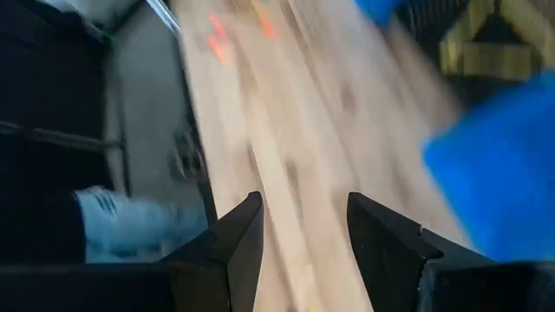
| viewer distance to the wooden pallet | 0.384 m. |
